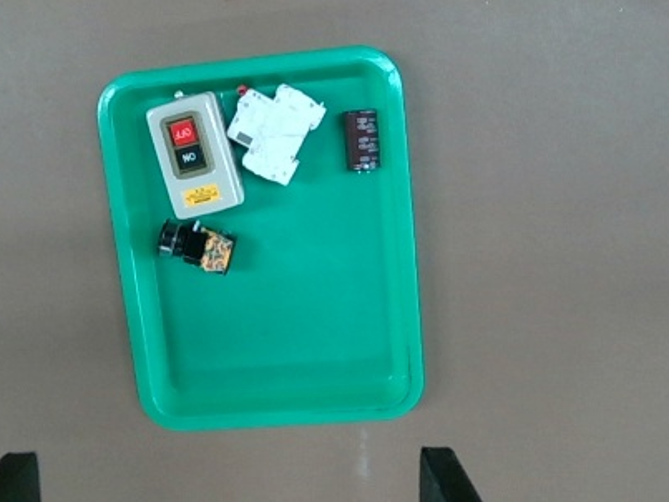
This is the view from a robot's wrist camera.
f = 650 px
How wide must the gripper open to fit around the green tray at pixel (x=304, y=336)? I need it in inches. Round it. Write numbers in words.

Ten inches

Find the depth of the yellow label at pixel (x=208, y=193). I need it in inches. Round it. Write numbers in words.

Twenty-one inches

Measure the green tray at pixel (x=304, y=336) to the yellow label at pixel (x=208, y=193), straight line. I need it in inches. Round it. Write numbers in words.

Seven inches

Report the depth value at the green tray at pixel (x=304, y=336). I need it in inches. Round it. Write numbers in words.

Twenty-four inches

